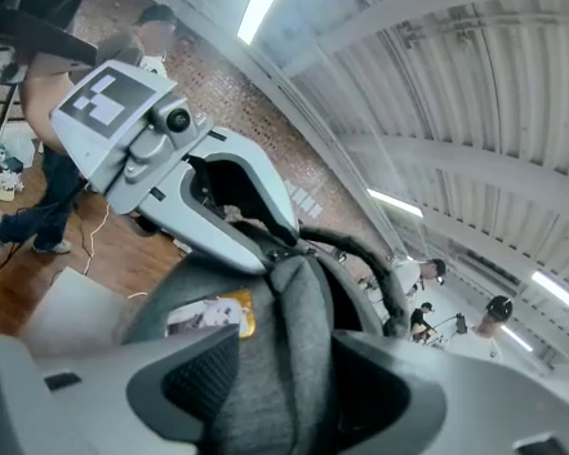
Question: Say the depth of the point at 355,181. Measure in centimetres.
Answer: The point at 355,181 sits about 399 cm away.

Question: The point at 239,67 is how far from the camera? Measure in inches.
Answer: The camera is 100 in from the point at 239,67.

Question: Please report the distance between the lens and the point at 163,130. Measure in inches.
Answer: The camera is 4 in from the point at 163,130.

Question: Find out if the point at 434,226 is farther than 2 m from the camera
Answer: Yes

